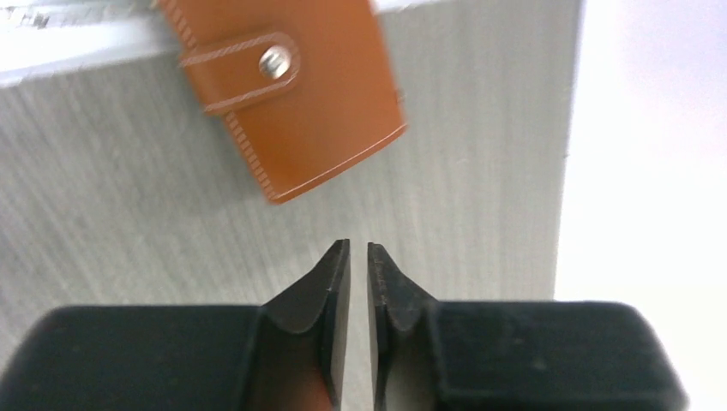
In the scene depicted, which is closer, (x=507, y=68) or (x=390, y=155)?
(x=390, y=155)

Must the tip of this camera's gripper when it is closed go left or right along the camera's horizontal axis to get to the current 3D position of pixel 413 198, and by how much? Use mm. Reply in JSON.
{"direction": "right", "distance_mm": 32}

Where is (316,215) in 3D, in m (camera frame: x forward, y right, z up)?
(0.184, -0.023, -0.004)

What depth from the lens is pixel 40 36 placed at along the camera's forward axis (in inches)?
4.61

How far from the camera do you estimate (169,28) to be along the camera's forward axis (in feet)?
0.425

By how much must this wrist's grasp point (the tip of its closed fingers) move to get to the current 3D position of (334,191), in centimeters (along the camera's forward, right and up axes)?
(3.6, -1.1, 2.6)

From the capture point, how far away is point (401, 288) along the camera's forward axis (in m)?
0.094

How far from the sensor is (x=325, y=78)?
5.87 inches

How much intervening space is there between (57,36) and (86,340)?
132mm

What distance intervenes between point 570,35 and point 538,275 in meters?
0.190

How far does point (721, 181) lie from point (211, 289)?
0.315 metres

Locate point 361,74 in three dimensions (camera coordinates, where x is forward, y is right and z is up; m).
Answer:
(0.158, -0.001, 0.057)

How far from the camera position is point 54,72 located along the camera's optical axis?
11.6 cm

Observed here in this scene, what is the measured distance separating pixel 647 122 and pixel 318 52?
248mm

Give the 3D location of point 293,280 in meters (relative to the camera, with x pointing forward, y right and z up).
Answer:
(0.187, -0.035, -0.038)

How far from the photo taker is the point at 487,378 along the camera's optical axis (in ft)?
0.099

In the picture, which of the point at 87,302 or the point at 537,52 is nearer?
the point at 87,302

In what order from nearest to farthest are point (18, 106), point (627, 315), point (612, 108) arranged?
1. point (627, 315)
2. point (18, 106)
3. point (612, 108)

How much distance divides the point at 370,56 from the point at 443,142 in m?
0.076

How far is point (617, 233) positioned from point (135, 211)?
13.56 inches

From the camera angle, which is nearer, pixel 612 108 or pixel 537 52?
pixel 537 52

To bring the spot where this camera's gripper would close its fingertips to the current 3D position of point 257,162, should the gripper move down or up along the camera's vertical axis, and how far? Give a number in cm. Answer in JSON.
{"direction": "up", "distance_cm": 3.6}

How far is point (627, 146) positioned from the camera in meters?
0.276

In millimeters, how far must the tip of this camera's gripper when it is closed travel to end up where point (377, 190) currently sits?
57

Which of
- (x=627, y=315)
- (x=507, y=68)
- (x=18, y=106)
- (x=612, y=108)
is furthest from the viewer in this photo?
(x=612, y=108)

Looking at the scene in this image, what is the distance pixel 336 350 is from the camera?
3.81 inches

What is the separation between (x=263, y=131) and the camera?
14.2 cm
